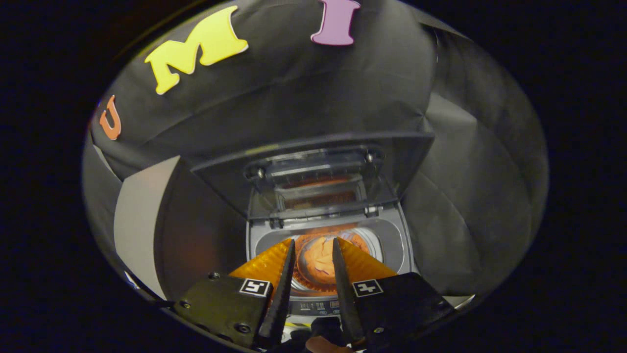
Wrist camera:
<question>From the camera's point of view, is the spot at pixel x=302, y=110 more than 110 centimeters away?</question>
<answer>No</answer>
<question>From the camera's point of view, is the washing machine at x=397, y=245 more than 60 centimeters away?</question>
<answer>No</answer>
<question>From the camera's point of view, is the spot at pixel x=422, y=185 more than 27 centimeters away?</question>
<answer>Yes</answer>
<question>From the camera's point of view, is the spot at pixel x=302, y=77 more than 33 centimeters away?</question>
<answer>Yes</answer>
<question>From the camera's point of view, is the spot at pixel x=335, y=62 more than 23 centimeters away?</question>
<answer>Yes</answer>
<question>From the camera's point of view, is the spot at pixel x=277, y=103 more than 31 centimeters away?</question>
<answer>Yes</answer>
